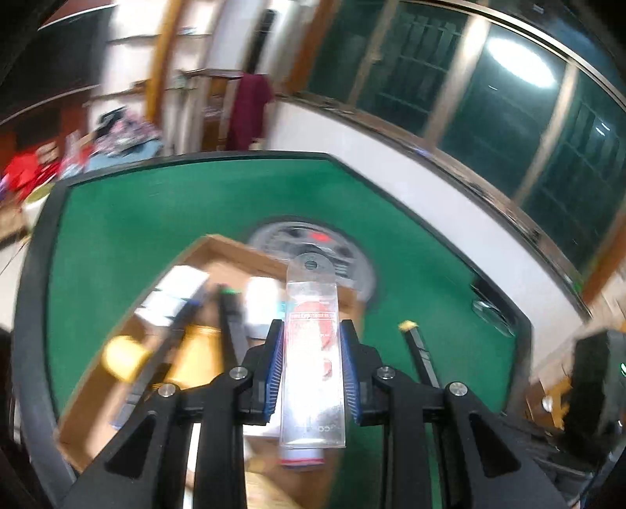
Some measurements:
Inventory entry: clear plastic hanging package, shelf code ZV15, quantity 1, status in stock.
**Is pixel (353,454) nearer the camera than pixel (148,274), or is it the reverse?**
pixel (353,454)

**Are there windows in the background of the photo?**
Yes, there are windows in the background.

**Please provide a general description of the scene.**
A black two-fingered gripper holds a clear plastic package in an indoor room. Beneath it is a green table with a dark border, on which an open cardboard box of assorted items rests. Windows with dark glass line a white wall in the background, and assorted belongings are piled on the left.

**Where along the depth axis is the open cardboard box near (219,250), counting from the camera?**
approx. 28.8 cm

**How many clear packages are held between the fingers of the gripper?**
One clear package is held between the fingers.

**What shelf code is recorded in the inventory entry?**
ZV15

